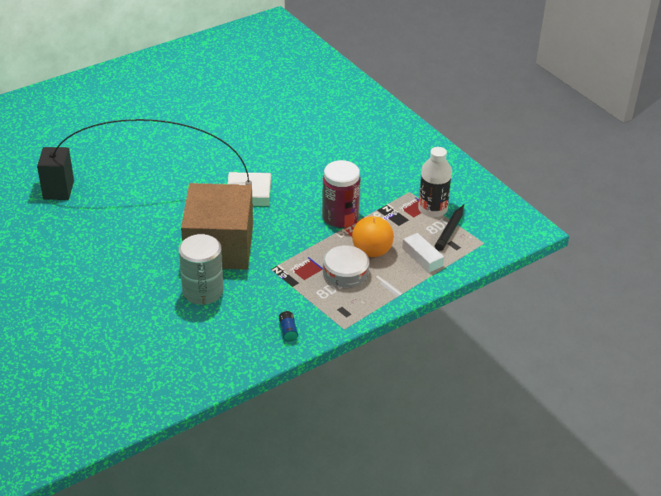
> I want to know how far the spot at pixel x=457, y=446 is from the camera.
A) 9.4 ft
B) 5.8 ft
A
> From the camera, how far is the can at x=201, y=269?
A) 23.6 ft
B) 6.6 ft
C) 12.5 ft
D) 44.5 ft
B
> What's the depth of the box at x=221, y=219 in this frame?
A) 12.1 ft
B) 6.9 ft
C) 4.0 ft
D) 2.3 ft
B
